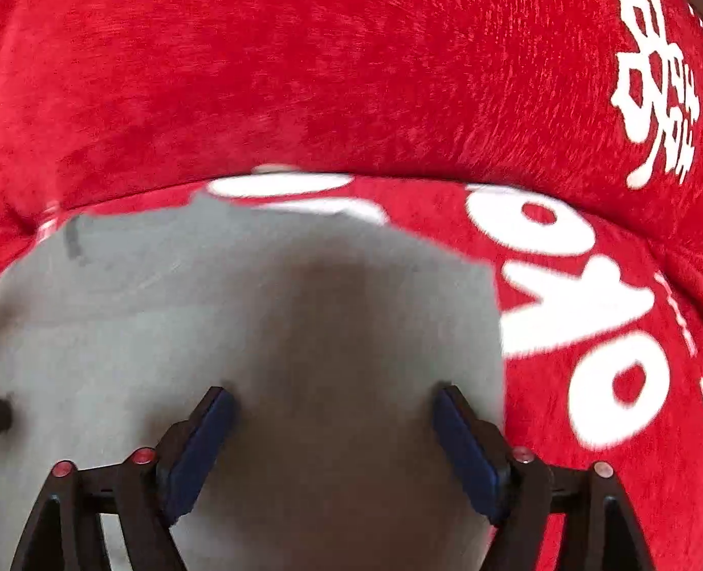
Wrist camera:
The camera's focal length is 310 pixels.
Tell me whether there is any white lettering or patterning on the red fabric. Yes, there is.
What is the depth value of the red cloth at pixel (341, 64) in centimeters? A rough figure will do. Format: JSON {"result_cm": 14}
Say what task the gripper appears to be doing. The gripper seems to be handling or folding a grey cloth on a red surface.
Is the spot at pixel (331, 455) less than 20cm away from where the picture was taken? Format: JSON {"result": true}
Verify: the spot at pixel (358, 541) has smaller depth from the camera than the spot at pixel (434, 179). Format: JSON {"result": true}
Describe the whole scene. A grey piece of fabric lies on a soft red cloth with large white letters or shapes on it. Behind it is another plush red surface with a white design near the upper right. Two dark gripper fingers with blue pads reach in from the bottom of the view.
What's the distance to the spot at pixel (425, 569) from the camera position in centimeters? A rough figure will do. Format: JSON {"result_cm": 8}
